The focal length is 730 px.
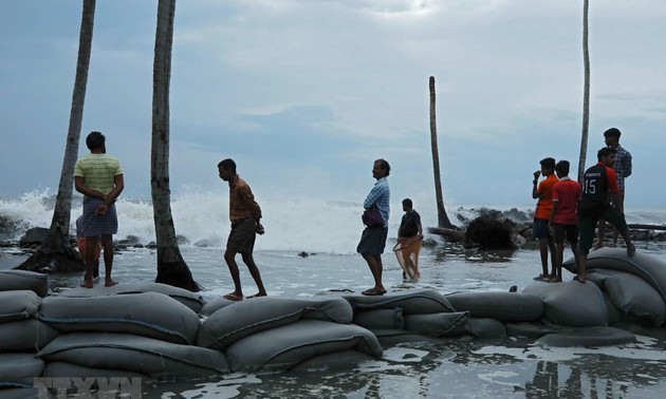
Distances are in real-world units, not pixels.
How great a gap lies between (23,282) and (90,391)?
64.1 inches

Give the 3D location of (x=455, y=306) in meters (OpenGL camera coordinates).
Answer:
(1.23, -1.08, -7.33)

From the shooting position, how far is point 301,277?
12156mm

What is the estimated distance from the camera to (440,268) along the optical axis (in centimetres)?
1390

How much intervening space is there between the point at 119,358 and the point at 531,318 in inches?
164

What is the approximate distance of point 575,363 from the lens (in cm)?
618

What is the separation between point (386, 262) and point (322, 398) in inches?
401

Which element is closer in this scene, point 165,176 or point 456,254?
point 165,176

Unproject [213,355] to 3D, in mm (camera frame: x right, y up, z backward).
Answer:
(-957, -1244, -5809)

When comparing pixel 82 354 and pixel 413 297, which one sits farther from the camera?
pixel 413 297

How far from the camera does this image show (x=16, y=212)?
79.0 ft

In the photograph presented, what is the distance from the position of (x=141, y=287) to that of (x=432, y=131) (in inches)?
762

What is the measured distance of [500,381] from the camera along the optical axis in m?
5.59

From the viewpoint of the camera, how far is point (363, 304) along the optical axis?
22.9ft

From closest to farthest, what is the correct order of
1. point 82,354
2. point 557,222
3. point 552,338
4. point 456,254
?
1. point 82,354
2. point 552,338
3. point 557,222
4. point 456,254

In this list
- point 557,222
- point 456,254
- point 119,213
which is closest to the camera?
point 557,222

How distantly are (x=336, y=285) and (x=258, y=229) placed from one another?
144 inches

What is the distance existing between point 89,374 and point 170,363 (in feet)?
1.97

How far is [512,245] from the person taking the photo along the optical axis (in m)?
19.1

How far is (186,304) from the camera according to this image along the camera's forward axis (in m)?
6.92

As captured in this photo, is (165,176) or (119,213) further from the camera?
(119,213)

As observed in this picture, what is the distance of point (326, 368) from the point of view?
5871 millimetres

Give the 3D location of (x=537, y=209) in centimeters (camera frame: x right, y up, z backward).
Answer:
(264, -13, -941)
